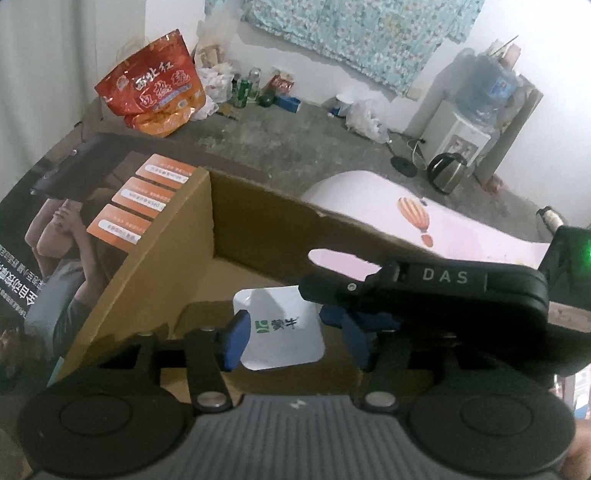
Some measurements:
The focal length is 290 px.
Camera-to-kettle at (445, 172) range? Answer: It's 129.0 cm away.
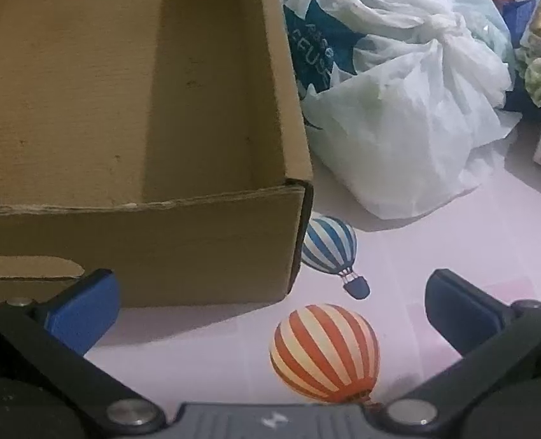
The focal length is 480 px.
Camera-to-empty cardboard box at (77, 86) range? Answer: It's 36.1 cm away.
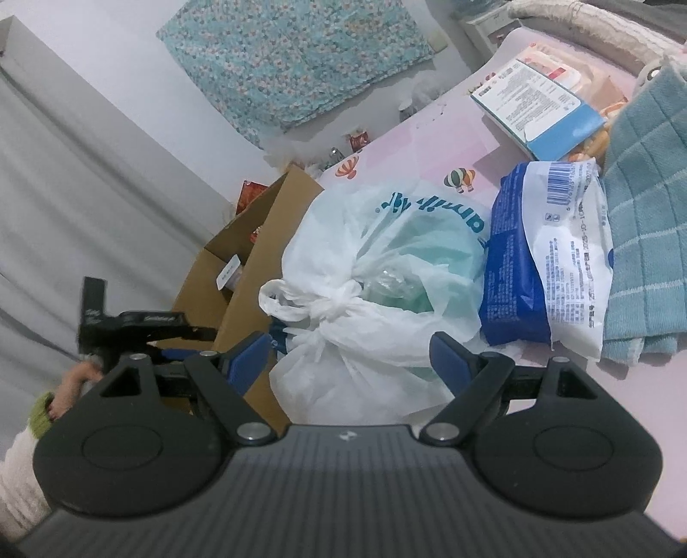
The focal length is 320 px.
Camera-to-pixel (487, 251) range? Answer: It's 21.0 cm away.
